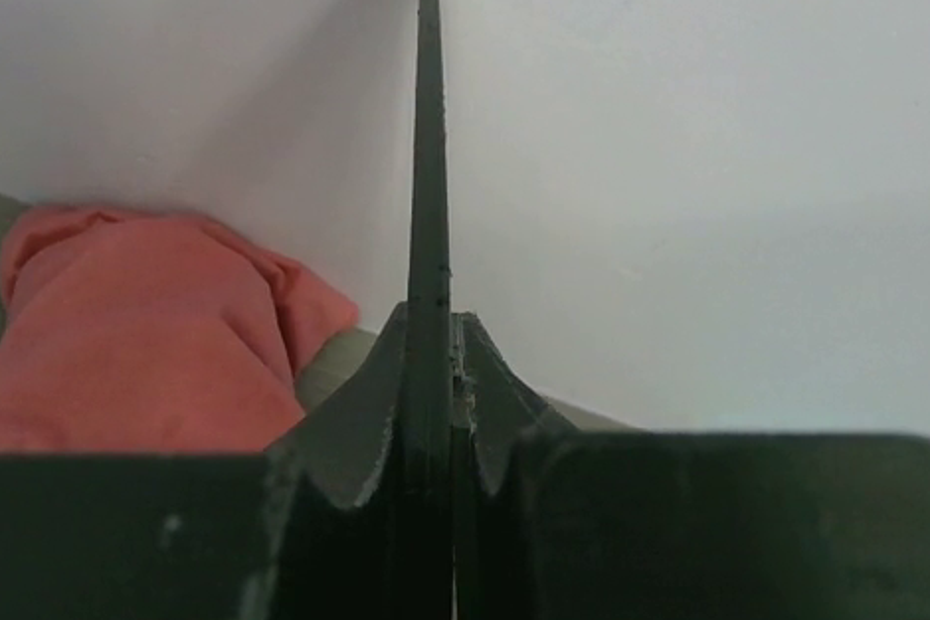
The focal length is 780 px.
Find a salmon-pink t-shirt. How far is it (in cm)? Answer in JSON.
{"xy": [137, 351], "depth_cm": 43.4}
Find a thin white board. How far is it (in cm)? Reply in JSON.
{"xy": [651, 103], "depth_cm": 38.0}
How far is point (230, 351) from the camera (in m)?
0.451
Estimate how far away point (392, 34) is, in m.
0.372
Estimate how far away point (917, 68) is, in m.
0.339
